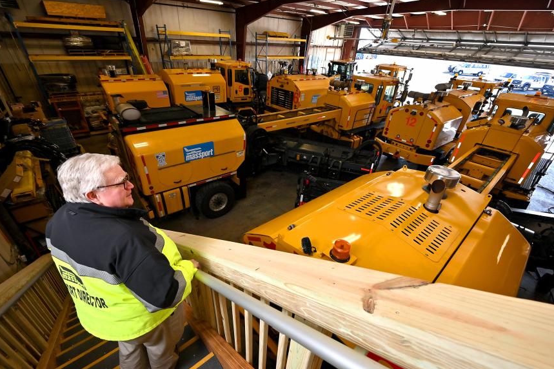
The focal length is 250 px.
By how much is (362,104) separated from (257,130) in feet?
13.6

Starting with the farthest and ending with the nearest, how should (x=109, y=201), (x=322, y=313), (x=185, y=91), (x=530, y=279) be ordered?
(x=185, y=91)
(x=530, y=279)
(x=109, y=201)
(x=322, y=313)

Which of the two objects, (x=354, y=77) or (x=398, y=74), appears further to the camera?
(x=398, y=74)

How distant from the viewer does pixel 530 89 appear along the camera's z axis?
2035 cm

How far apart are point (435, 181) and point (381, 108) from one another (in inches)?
314

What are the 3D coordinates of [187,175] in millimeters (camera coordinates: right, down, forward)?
(-1690, -170, 4631)

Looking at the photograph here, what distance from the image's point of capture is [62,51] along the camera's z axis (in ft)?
30.7

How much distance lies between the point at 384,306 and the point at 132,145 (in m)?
4.22

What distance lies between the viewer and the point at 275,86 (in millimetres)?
9162

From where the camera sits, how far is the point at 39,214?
353 centimetres

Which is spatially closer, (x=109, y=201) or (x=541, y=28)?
(x=109, y=201)

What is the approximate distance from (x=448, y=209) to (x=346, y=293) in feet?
6.91

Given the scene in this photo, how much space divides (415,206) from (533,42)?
15790mm

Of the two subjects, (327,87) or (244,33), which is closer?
(327,87)

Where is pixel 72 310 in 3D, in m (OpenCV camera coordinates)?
(-2.68, 1.66, 3.15)

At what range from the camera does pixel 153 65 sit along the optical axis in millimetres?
12006

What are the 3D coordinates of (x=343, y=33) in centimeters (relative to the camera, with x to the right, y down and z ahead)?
(520, -1177, 1972)

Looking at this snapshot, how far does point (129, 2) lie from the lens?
10.0m

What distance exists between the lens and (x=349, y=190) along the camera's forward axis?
286 centimetres

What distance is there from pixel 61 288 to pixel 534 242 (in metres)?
6.15

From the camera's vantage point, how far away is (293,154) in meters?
6.72

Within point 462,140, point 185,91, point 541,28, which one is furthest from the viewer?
point 541,28

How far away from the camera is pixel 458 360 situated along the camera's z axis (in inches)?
19.9
